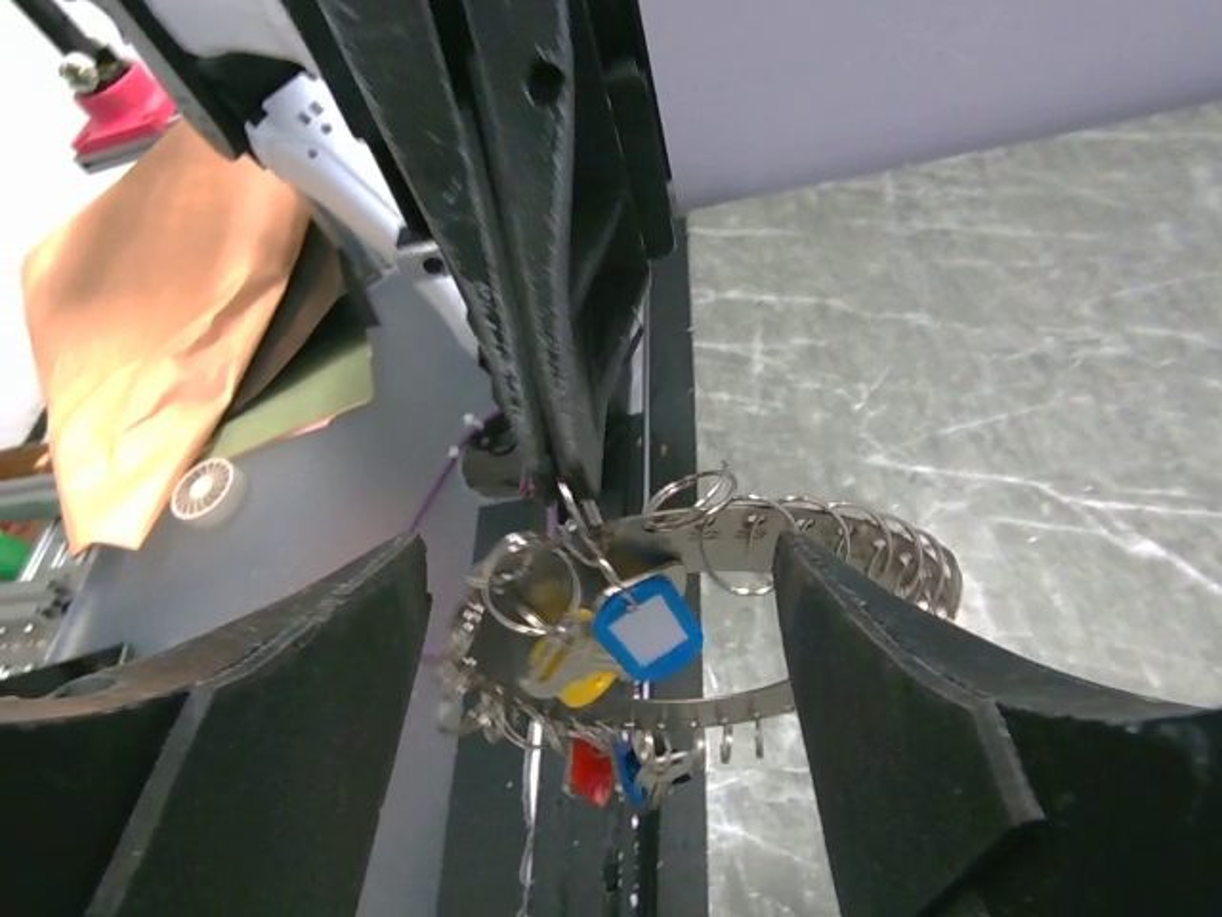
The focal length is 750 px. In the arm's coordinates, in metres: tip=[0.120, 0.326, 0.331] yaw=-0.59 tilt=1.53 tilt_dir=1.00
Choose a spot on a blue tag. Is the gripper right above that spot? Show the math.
Blue tag: pixel (646, 625)
Spot straight below the gripper: (618, 581)
Error right in the image ≈ 0.005 m
Error up in the image ≈ -0.007 m
Image right, in the arm's axes = (cos(yaw), sin(yaw)) = (cos(-0.59), sin(-0.59)) = (0.831, -0.556)
Image up, in the arm's axes = (-sin(yaw), cos(yaw)) = (0.556, 0.831)
Move = error right × image right + error up × image up = 0.005 × (0.831, -0.556) + (-0.007) × (0.556, 0.831) = (0.000, -0.009) m
Goal = tip + move = (0.120, 0.326) + (0.000, -0.009) = (0.120, 0.317) m
Length of the move = √(0.000² + (-0.009)²) = 0.009 m
Lined up (within 0.02 m)? 0.009 < 0.02, so yes
